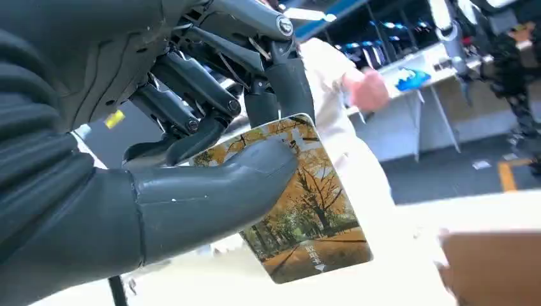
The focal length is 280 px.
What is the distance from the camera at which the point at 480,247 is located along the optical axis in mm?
151

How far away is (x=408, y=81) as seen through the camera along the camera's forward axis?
1877 mm

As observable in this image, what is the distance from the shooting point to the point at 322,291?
37.0 centimetres

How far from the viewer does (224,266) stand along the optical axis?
1.893ft

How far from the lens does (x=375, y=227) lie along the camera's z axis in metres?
0.459

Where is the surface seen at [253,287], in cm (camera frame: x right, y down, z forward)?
(-3.9, 21.6, 45.5)

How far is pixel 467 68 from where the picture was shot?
1409 mm

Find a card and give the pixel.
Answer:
(307, 210)

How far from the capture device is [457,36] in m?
1.384

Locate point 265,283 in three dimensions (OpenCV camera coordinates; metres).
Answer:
(-0.020, 0.207, 0.451)

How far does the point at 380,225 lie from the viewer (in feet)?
1.514
